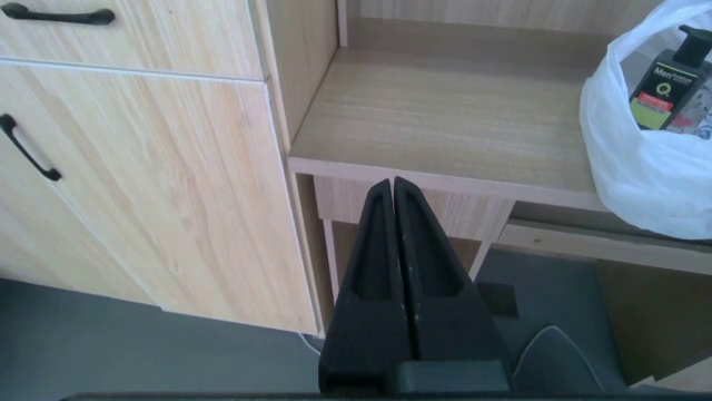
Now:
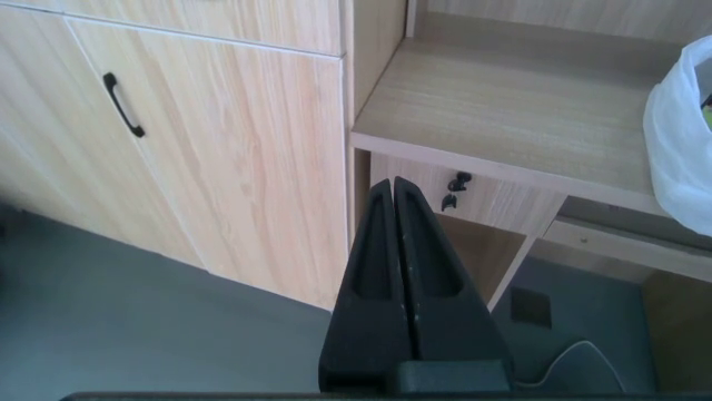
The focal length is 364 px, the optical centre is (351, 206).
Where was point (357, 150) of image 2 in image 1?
[298, 175]
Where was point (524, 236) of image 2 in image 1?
[479, 242]
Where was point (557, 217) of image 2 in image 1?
[509, 221]
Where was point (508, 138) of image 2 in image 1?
[452, 147]
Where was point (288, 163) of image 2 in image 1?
[227, 193]
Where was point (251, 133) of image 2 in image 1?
[181, 166]
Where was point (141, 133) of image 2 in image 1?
[57, 176]
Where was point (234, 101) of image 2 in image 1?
[156, 135]
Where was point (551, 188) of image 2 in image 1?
[499, 196]
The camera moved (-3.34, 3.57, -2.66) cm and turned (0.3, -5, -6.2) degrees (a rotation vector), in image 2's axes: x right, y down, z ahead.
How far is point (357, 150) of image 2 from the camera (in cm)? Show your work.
In image 1: (298, 175)
Lens distortion: small
With the camera's turn undone = (298, 175) rotated by (-0.3, 5, 6.2) degrees = (334, 173)
Parallax in x = 334 - 357 = -23 px
Pixels from centre = 334 - 351 = -17 px
Depth = (focal length · move right - pixels from centre · move ahead) / parallax = (364 · (-3.34) - (-17) · (-2.66)) / (-23) = (-1215.76 - 45.22) / (-23) = -1260.98 / (-23) = 54.8 cm
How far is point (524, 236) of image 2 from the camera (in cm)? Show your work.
In image 1: (479, 242)
Lens distortion: small
With the camera's turn undone = (479, 242) rotated by (-0.3, 5, 6.2) degrees = (511, 261)
Parallax in y = 261 - 236 = 25 px
Pixels from centre = 261 - 206 = 55 px
Depth = (focal length · move down - pixels from centre · move ahead) / parallax = (364 · 3.57 - 55 · (-2.66)) / 25 = (1299.48 - (-146.3)) / 25 = 1445.78 / 25 = 57.8 cm
